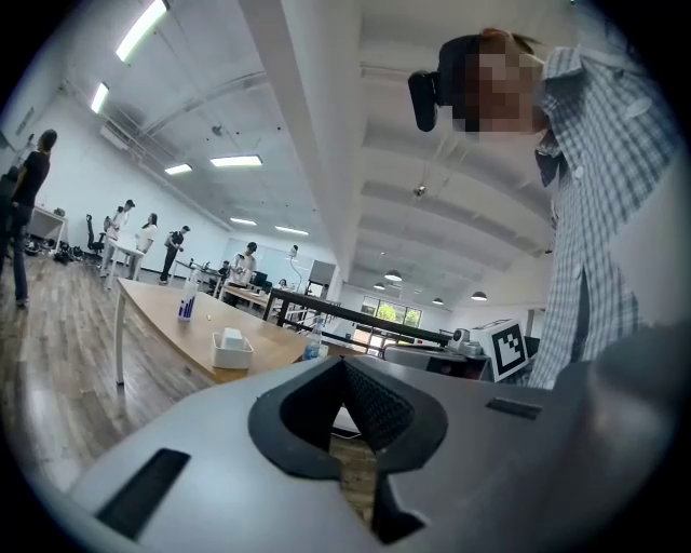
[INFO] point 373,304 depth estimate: 220.6 inches
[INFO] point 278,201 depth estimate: 183.9 inches
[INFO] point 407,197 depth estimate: 128.2 inches
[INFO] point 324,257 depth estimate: 219.8 inches
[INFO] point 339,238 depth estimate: 130.3 inches
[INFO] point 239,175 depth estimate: 140.2 inches
